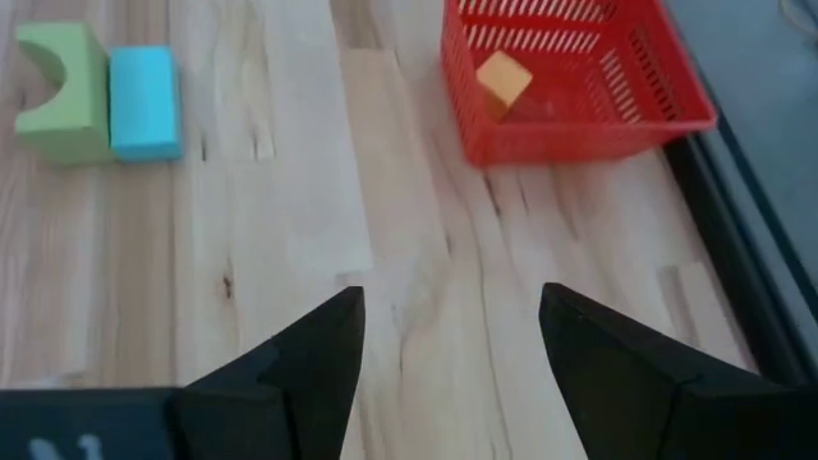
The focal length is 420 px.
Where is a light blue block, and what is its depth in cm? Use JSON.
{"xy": [141, 104], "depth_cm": 20.9}
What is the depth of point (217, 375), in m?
0.06
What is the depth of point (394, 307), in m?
0.22
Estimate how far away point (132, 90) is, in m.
0.21
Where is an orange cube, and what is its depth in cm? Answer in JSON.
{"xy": [502, 78], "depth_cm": 25.1}
